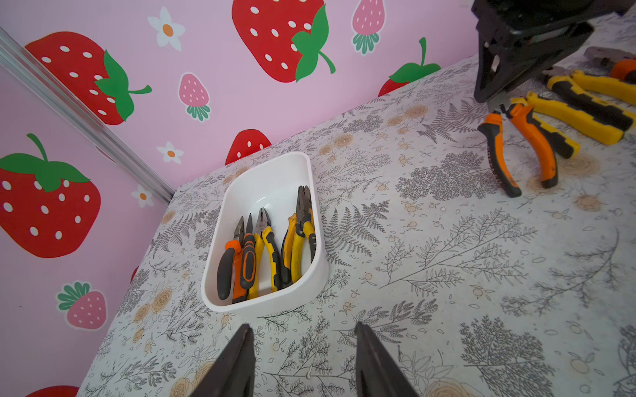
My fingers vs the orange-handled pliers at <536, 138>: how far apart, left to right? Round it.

Right 24 cm

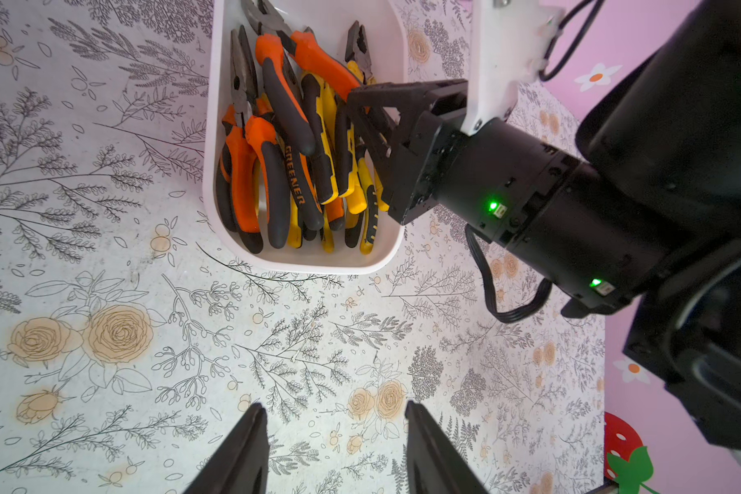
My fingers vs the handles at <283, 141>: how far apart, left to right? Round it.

Left 5 cm

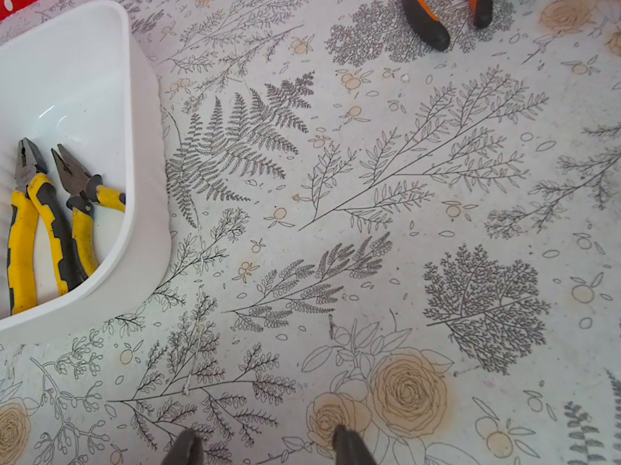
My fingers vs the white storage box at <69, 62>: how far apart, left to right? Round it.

Left 18 cm

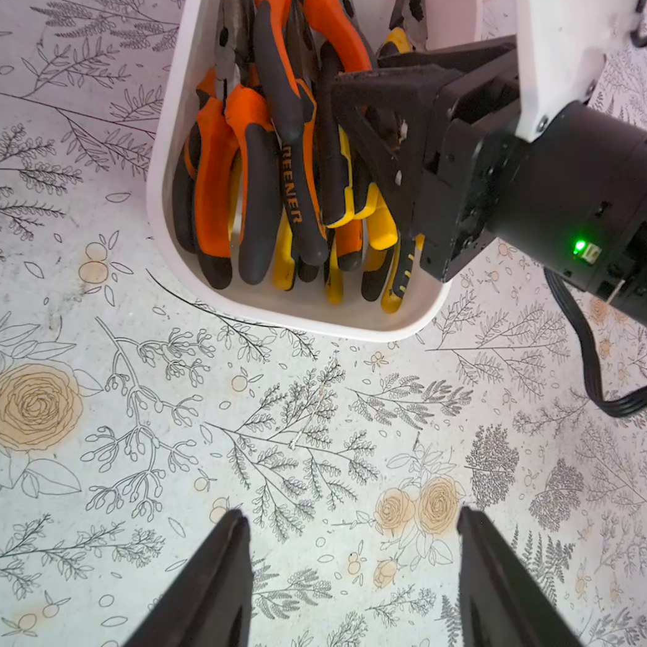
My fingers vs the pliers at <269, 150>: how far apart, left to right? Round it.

Left 5 cm

